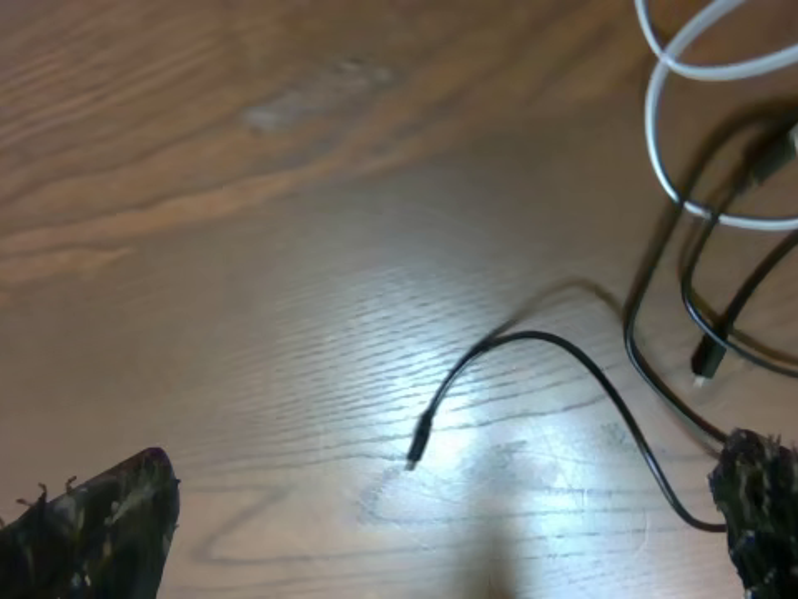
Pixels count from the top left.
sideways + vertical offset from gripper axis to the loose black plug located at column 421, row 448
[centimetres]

0.7 cm left, then 15.7 cm down

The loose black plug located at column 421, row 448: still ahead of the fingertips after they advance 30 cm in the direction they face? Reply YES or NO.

NO

